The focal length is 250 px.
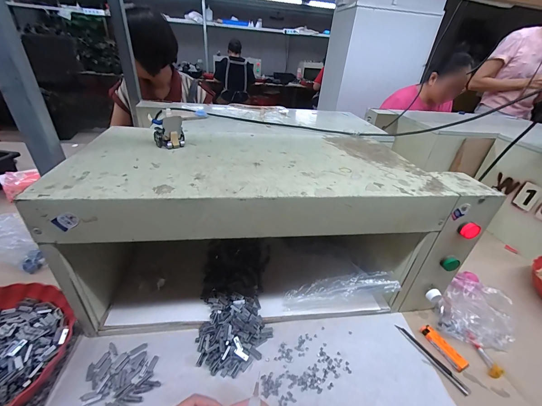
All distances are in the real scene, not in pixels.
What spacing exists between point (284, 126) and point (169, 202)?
427mm

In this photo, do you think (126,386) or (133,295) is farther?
(133,295)

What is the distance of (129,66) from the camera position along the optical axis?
27.69 inches

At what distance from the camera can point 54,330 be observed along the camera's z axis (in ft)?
1.383

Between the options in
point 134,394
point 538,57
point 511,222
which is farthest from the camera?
point 538,57

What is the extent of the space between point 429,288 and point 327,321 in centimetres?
20.8

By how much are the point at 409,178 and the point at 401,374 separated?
328 millimetres

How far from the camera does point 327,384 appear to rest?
0.402 metres

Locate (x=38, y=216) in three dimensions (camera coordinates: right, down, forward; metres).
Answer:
(-0.274, 0.016, 0.296)

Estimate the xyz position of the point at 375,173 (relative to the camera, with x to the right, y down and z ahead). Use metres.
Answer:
(0.174, -0.050, 0.423)

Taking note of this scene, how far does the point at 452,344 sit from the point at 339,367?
0.231 metres

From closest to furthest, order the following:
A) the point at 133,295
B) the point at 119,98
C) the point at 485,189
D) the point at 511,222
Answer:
1. the point at 485,189
2. the point at 133,295
3. the point at 511,222
4. the point at 119,98

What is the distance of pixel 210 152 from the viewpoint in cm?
44.8

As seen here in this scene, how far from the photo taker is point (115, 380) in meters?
0.379

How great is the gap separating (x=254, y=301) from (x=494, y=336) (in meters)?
0.464

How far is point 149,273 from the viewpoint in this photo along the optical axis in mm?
508

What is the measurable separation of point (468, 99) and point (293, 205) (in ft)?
6.180

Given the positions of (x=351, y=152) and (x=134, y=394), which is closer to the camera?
(x=134, y=394)

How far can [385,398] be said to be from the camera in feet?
1.286

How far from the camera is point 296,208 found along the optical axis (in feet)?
1.138

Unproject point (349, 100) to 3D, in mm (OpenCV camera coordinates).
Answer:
(616, -809, 1988)

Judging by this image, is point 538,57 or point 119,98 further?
point 538,57

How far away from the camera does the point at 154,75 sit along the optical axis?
3.458 ft
